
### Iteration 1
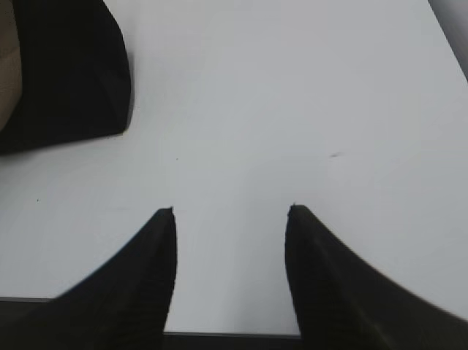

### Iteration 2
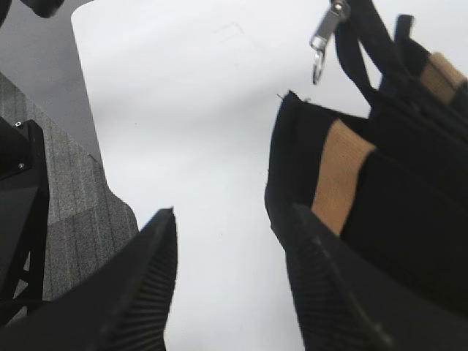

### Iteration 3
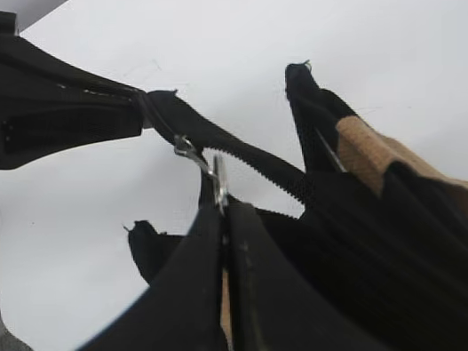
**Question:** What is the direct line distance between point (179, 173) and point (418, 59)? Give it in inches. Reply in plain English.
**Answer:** The distance of point (179, 173) from point (418, 59) is about 9.1 inches.

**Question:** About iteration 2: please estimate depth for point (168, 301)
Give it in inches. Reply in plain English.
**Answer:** Relative to the camera, point (168, 301) sits at a depth of 4.2 inches.

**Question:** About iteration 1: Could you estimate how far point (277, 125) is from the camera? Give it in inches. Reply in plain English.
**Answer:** The estimated depth of point (277, 125) from the camera is 16.1 inches.

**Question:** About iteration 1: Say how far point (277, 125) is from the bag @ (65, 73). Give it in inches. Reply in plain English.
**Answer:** The 3D distance between point (277, 125) and the bag @ (65, 73) comes to 9.0 inches.

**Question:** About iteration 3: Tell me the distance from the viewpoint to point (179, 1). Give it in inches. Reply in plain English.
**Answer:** Point (179, 1) lies at roughly 20.1 inches from the camera.

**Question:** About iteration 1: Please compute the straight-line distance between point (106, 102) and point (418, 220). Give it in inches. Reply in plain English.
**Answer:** Point (106, 102) and point (418, 220) are 13.5 inches apart.

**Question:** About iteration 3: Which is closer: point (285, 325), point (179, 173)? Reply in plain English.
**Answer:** Comparing point (285, 325) and point (179, 173), the smaller distance from the camera belongs to point (285, 325).

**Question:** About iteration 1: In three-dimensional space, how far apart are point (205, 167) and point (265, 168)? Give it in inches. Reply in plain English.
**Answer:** Measured in 3D, the distance from point (205, 167) to point (265, 168) is 2.5 inches.

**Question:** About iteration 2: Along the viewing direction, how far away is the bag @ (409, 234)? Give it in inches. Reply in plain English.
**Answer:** The bag @ (409, 234) lies at roughly 8.1 inches from the camera.

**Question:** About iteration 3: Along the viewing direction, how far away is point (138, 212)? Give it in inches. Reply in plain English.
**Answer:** The distance from the camera to point (138, 212) comes out to 15.7 inches.

